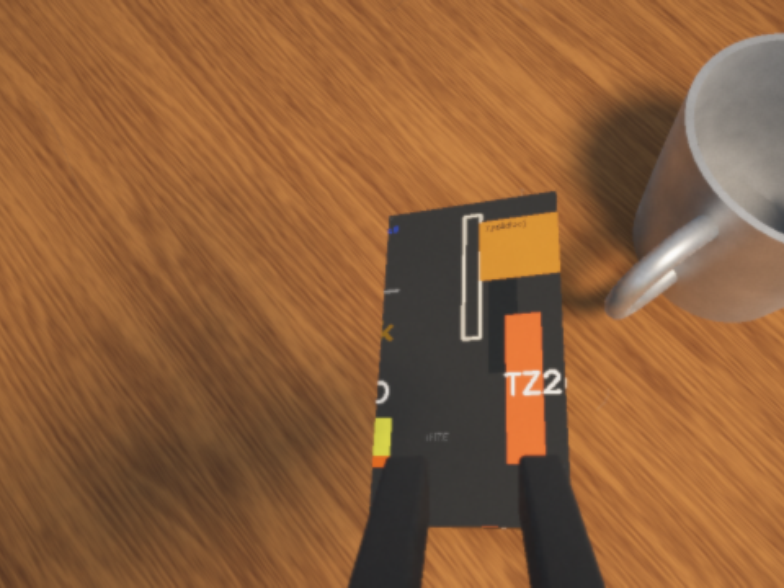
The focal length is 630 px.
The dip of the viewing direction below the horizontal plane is 68°.
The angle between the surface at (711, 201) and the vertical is 2°.
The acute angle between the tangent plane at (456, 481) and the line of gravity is 69°.
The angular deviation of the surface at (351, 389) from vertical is 90°.
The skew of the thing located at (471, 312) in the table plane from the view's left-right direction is 87°.
